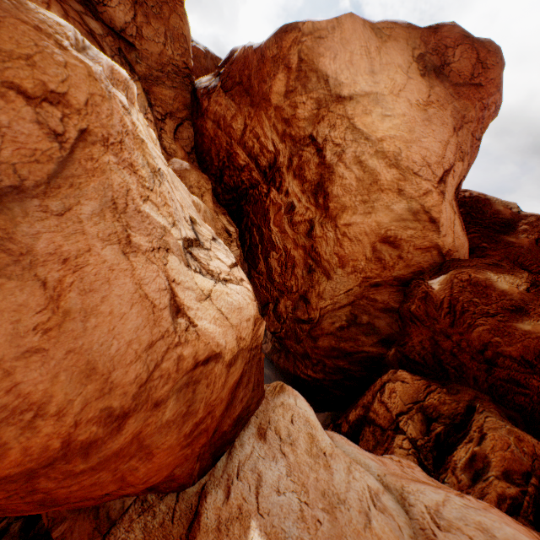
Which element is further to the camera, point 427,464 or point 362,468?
point 427,464

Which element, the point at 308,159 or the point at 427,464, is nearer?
the point at 427,464

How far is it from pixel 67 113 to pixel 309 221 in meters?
12.6

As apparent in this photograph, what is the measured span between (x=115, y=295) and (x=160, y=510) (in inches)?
243

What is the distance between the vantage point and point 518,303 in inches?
478

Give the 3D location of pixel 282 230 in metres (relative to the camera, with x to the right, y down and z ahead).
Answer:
(0.77, -2.46, 16.91)

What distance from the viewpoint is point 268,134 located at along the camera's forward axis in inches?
646

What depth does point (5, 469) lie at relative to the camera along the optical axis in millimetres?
3400

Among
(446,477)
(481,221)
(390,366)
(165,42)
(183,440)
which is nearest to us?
(183,440)

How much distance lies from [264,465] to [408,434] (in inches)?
255

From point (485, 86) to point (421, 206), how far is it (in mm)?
10008

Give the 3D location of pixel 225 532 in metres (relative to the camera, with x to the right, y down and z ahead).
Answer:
(-0.95, 5.65, 5.81)

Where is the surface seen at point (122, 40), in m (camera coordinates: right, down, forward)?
(-8.48, -13.25, 15.55)

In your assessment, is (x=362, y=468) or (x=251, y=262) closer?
(x=362, y=468)

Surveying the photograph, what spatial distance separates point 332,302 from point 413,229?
587 centimetres

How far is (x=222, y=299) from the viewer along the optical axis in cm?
686

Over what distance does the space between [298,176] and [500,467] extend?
1478 cm

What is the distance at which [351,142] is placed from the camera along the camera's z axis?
13.6 metres

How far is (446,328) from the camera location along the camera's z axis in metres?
13.5

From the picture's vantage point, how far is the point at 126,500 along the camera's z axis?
29.3ft

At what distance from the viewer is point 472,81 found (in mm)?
16547

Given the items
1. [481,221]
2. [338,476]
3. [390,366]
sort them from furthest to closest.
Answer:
[481,221], [390,366], [338,476]

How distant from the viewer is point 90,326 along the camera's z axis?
4078 mm
